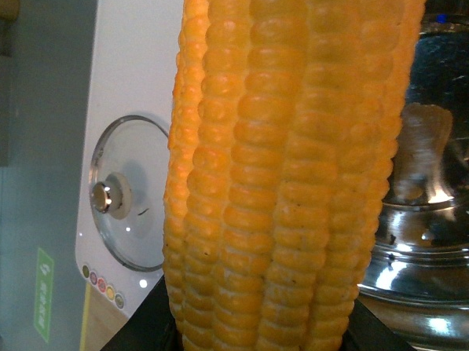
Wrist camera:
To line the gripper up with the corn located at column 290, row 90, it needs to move 0.005 meters to the right.
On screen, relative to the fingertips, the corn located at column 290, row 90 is higher.
